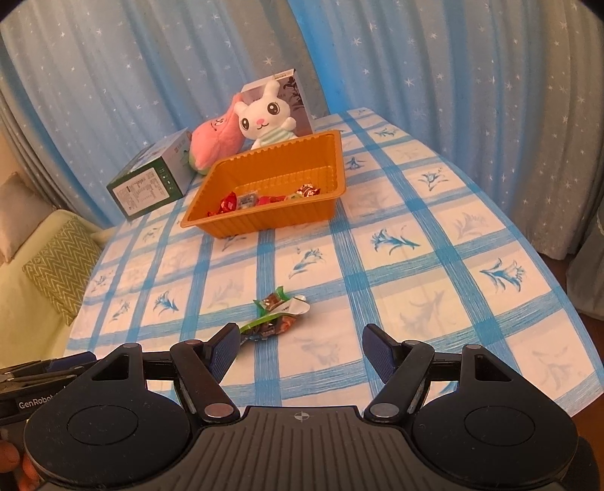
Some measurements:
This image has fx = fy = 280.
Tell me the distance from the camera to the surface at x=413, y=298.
That's 0.292 m.
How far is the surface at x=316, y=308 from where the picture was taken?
Maybe 0.325 m.
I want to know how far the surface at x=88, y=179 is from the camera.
1.099 m or so.
